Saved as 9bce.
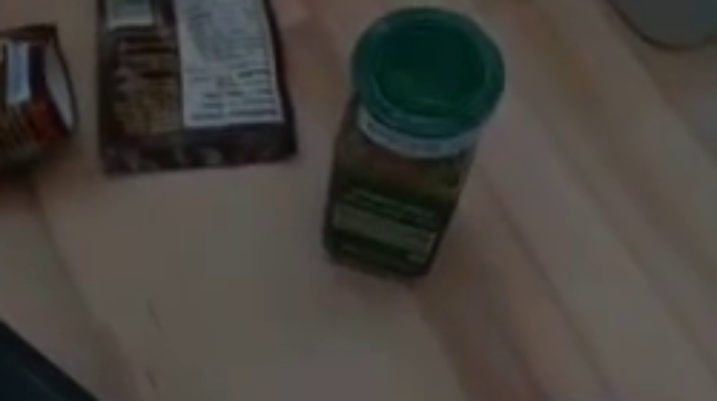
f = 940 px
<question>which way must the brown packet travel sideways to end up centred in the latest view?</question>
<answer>right</answer>
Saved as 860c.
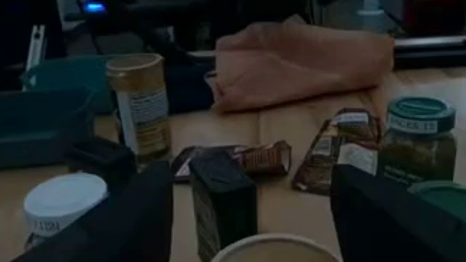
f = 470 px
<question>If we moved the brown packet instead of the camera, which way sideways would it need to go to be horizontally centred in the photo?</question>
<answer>left</answer>
